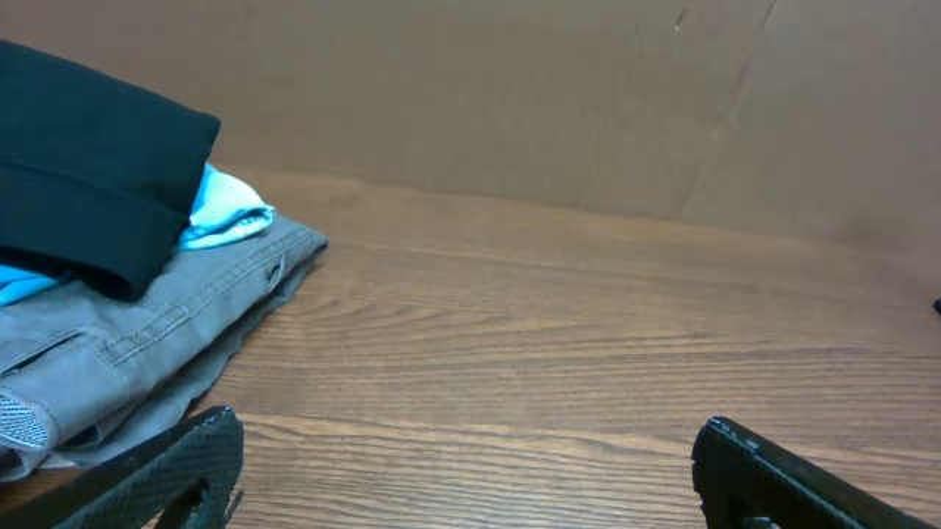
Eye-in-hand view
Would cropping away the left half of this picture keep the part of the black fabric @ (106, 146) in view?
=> No
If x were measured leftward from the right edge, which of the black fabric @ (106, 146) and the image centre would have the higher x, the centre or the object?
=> The object
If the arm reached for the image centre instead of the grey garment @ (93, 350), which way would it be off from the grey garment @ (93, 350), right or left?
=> Right
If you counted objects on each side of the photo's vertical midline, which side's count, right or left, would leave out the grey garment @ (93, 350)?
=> Right
